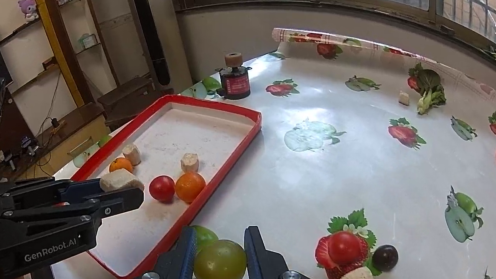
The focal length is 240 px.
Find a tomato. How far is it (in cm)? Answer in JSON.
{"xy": [162, 186], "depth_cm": 28.0}
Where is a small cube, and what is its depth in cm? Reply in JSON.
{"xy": [189, 163], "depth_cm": 31.2}
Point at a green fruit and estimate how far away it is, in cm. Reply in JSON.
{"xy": [204, 236], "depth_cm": 25.1}
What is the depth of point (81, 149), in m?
1.635
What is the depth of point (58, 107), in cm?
172.4
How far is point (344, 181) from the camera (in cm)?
26.7
